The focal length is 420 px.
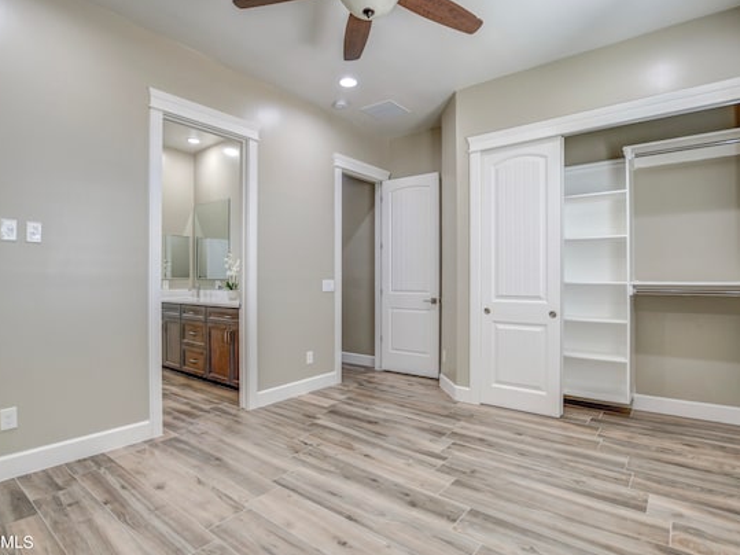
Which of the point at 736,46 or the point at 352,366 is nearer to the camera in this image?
the point at 736,46

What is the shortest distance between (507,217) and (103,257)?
312 centimetres

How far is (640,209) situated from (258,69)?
3.50 m

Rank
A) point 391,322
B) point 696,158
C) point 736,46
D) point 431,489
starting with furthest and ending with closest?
point 391,322
point 696,158
point 736,46
point 431,489

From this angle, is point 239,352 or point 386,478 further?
point 239,352

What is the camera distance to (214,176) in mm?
5638

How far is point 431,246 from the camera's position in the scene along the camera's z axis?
4713 mm

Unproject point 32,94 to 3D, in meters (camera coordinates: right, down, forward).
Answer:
(-2.00, -1.08, 2.48)

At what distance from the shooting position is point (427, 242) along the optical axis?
15.6ft

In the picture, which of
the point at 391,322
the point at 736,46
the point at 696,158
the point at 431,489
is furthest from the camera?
the point at 391,322

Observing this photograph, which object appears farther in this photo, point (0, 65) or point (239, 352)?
point (239, 352)

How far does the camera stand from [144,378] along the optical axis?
297cm

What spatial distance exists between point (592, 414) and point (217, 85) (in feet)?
13.7

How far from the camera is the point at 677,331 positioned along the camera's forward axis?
11.3 ft

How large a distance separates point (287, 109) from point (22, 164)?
86.6 inches

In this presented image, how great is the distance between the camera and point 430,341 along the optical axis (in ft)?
15.7

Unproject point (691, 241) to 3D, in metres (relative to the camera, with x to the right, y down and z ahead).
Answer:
(2.64, -0.30, 3.38)

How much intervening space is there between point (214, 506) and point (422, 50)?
3.34 m

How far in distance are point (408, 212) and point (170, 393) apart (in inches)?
125

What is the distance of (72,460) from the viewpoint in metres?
2.61

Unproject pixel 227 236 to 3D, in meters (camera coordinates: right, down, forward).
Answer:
(-1.87, -0.53, 5.49)

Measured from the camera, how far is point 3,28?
2378 millimetres

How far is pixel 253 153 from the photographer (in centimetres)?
369
